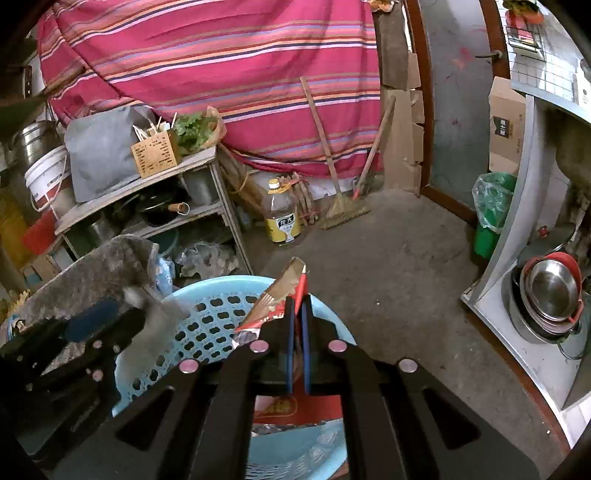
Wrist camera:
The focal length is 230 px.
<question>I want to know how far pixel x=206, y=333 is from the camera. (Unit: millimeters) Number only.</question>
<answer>278</answer>
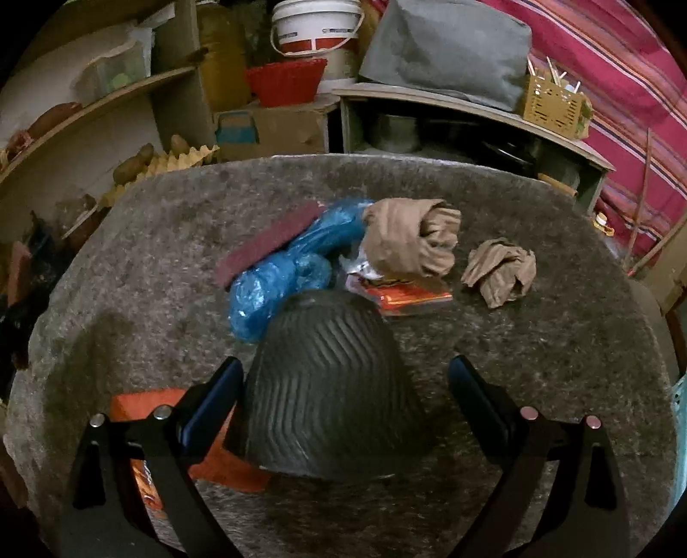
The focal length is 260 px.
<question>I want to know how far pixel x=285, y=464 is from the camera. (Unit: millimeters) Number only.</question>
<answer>65</answer>
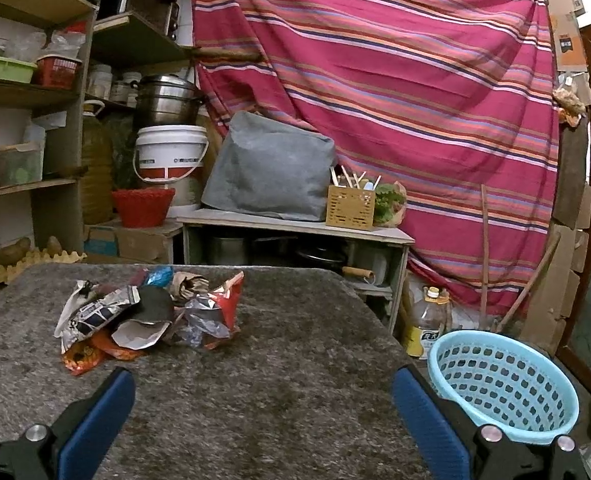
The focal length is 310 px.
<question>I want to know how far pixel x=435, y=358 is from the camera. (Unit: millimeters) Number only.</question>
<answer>358</answer>
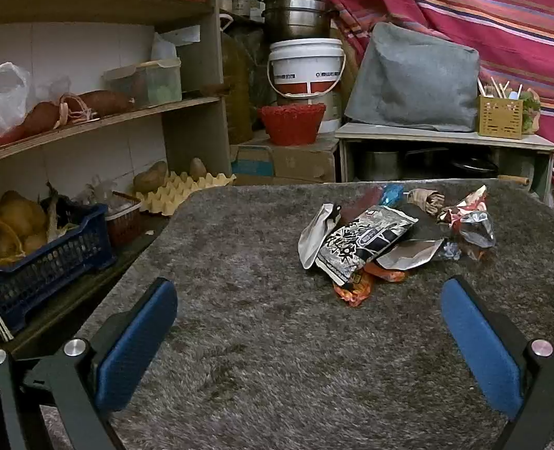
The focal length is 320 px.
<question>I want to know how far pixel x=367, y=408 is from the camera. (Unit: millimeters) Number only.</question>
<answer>220</answer>
